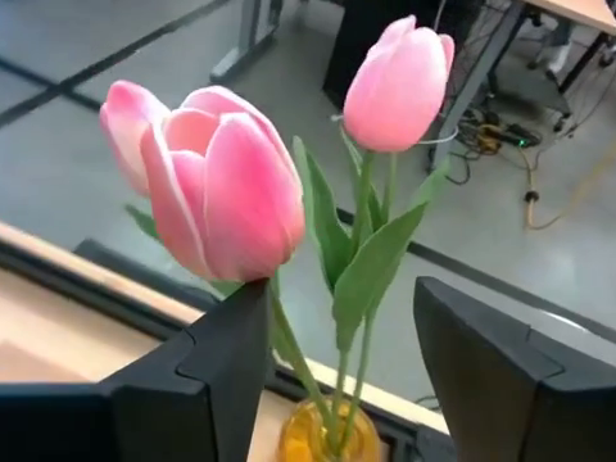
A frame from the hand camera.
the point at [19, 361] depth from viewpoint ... 0.3 metres
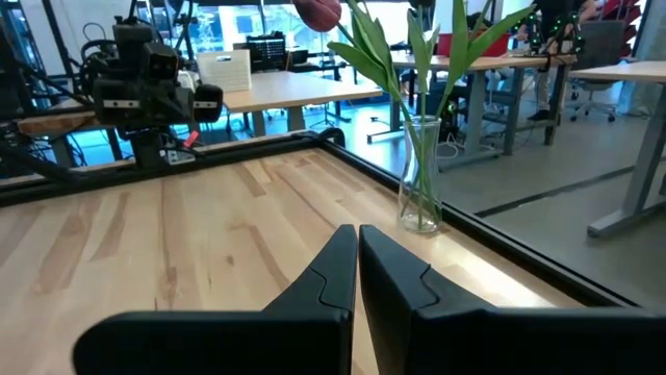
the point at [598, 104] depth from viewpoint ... 4.1 metres
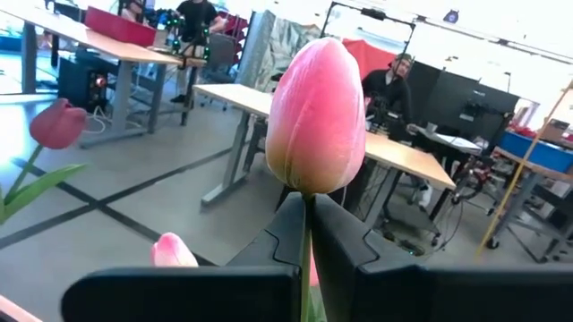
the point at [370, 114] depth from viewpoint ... 2.8 metres
